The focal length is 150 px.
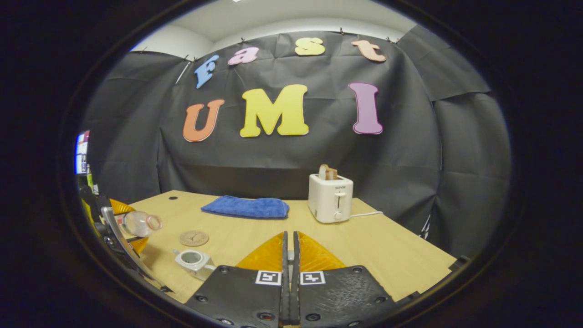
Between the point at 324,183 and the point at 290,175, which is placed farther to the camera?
the point at 290,175

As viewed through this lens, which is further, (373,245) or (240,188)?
(240,188)

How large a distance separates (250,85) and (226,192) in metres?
0.720

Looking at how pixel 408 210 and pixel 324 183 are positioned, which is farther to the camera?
pixel 408 210

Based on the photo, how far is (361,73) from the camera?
0.535 m

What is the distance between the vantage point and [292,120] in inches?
26.44

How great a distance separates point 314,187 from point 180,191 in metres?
0.936

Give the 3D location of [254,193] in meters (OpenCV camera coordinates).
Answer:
(-0.184, 0.094, 0.784)

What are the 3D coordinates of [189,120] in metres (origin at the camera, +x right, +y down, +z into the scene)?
(-0.674, -0.445, 0.787)

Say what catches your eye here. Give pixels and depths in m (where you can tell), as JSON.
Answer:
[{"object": "white toaster", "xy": [330, 204], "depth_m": 0.456}, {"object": "folded blue cloth", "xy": [246, 207], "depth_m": 0.588}, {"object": "wooden table", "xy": [387, 250], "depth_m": 0.275}, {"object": "coaster", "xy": [193, 238], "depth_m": 0.338}, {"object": "bottle", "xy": [136, 223]}, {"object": "teapot", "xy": [193, 260]}]

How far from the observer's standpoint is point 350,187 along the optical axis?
44.7 centimetres

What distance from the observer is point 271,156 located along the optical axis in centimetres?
71.9

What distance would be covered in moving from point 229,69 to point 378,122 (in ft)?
3.258

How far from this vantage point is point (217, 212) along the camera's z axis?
542 millimetres

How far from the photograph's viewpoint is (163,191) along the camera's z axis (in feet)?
2.981

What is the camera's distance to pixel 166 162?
858 mm

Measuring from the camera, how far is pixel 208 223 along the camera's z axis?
0.456m

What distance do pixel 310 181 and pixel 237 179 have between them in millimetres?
394
